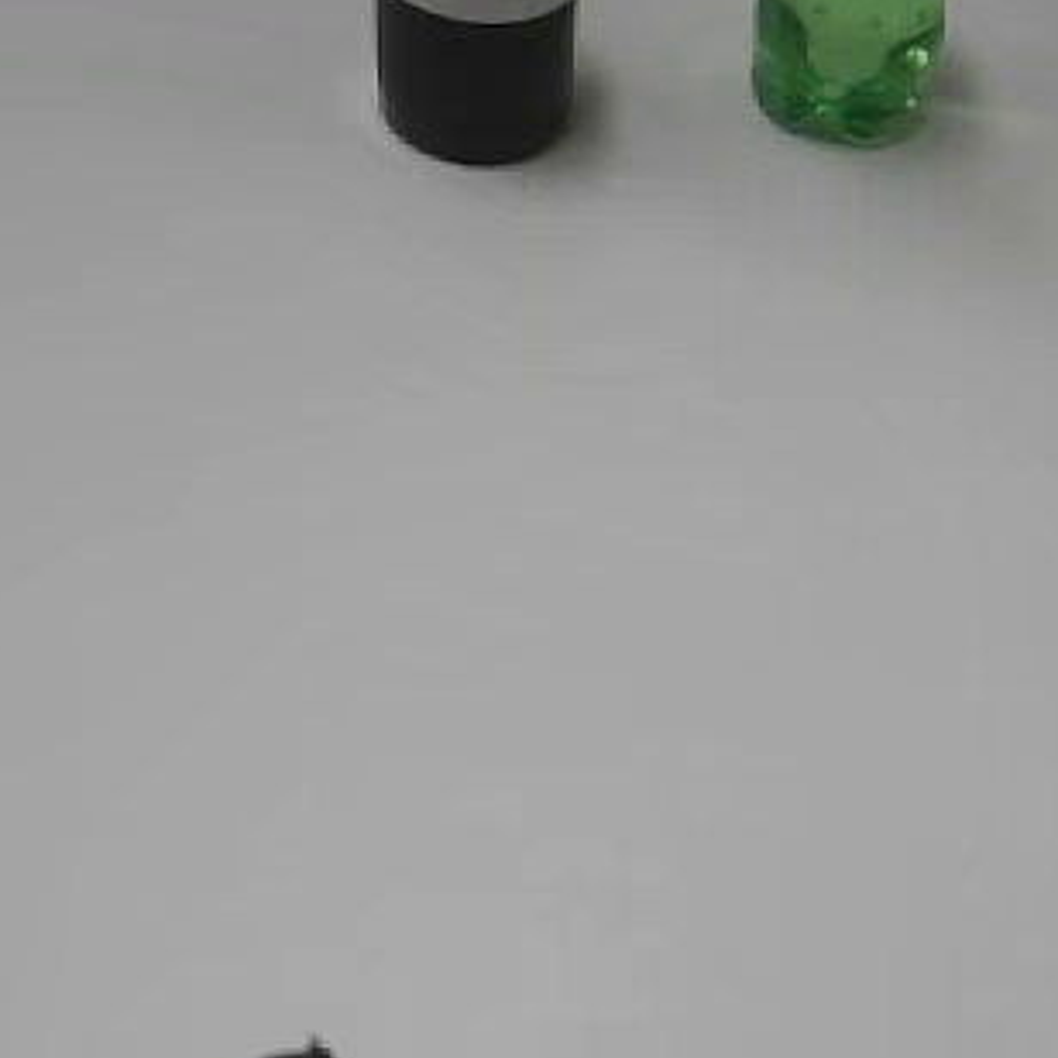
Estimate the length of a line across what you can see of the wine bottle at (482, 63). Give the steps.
Actual size ≈ 5.7 cm
Endpoints: (376, 63), (575, 63)
Size in pixels = 575 − 376 = 199 px
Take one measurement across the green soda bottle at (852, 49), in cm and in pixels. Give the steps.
Actual size ≈ 5.6 cm
Endpoints: (755, 44), (940, 55)
Size in pixels = √((940 − 755)² + (55 − 44)²) = 185 px
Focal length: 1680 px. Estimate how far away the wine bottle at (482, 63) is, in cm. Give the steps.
Distance = focal length × actual size ÷ size in pixels = 1680 × 5.7 ÷ 199 = 48.1 cm
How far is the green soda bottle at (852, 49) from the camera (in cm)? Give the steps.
Distance = focal length × actual size ÷ size in pixels = 1680 × 5.6 ÷ 185 = 50.9 cm
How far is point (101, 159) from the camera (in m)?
0.491
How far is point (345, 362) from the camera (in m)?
0.451
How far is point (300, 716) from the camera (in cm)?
38.2
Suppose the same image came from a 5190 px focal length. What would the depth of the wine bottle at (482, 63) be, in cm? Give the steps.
Distance = focal length × actual size ÷ size in pixels = 5190 × 5.7 ÷ 199 = 148.7 cm
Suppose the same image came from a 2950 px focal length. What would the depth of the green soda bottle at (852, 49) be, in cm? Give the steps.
Distance = focal length × actual size ÷ size in pixels = 2950 × 5.6 ÷ 185 = 89.3 cm
